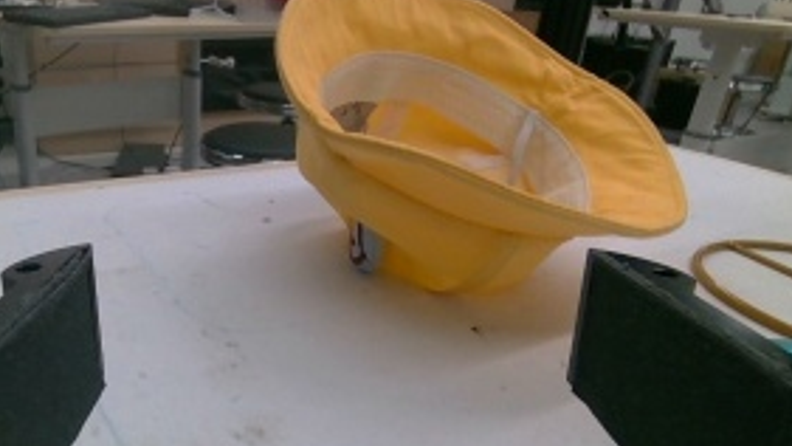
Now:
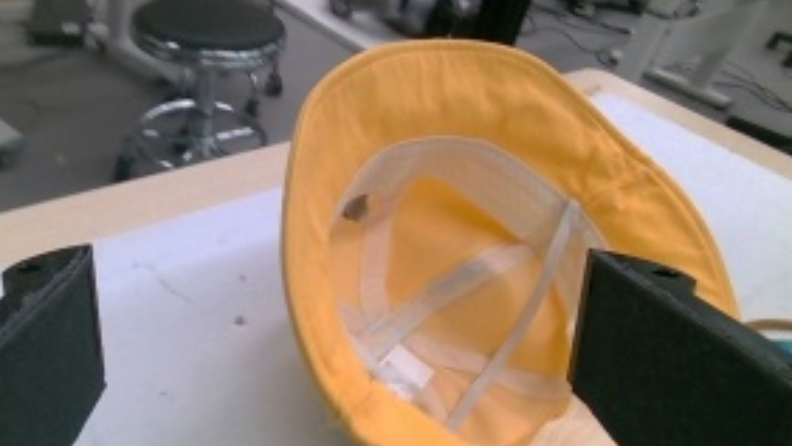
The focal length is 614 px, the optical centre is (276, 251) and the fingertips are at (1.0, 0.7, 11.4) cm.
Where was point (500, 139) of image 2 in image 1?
[466, 64]
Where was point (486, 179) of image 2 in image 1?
[460, 99]
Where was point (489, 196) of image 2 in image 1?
[465, 114]
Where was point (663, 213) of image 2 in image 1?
[607, 108]
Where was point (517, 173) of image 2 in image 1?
[484, 92]
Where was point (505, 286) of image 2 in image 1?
[487, 175]
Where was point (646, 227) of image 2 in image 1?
[594, 119]
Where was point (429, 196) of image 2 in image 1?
[423, 127]
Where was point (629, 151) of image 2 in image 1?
[577, 73]
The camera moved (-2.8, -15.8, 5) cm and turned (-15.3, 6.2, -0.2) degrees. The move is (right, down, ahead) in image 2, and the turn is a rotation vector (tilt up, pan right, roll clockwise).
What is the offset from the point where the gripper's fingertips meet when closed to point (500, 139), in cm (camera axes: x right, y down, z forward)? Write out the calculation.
Same point in image 1: (466, 64)
Lens distortion: small
Without the rotation = (466, 64) rotated by (15.3, -6.2, 0.2) degrees = (415, -127)
Shift in y = -127 - 139 = -266 px
Pixels from centre = -127 - 251 = -378 px
Depth = (focal length · move down - pixels from centre · move ahead) / shift = (614 · (-15.8) - (-378) · 5) / (-266) = (-9701.2 - (-1890)) / (-266) = -7811.2 / (-266) = 29.4 cm
Right of the camera = (x - centre x) · depth / focal length = (500 - 276) · 29.4 / 614 = 10.7 cm
Down from the camera = (y - centre y) · depth / focal length = (139 - 251) · 29.4 / 614 = -5.4 cm
From the fingertips = (right, down, depth) - fingertips = (10.7, -5.4, 29.4) - (1.0, 0.7, 11.4) = (9.7, -6.1, 18.0) cm
Would closing now pinch that exact spot? no
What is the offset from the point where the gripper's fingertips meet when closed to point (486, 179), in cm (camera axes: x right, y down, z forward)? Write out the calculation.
Same point in image 1: (460, 99)
Lens distortion: small
Without the rotation = (460, 99) rotated by (15.3, -6.2, 0.2) degrees = (406, -84)
Shift in y = -84 - 179 = -263 px
Pixels from centre = -84 - 251 = -335 px
Depth = (focal length · move down - pixels from centre · move ahead) / shift = (614 · (-15.8) - (-335) · 5) / (-263) = (-9701.2 - (-1675)) / (-263) = -8026.2 / (-263) = 30.5 cm
Right of the camera = (x - centre x) · depth / focal length = (486 - 276) · 30.5 / 614 = 10.4 cm
Down from the camera = (y - centre y) · depth / focal length = (179 - 251) · 30.5 / 614 = -3.6 cm
From the fingertips = (right, down, depth) - fingertips = (10.4, -3.6, 30.5) - (1.0, 0.7, 11.4) = (9.4, -4.3, 19.1) cm
Would closing now pinch that exact spot? no
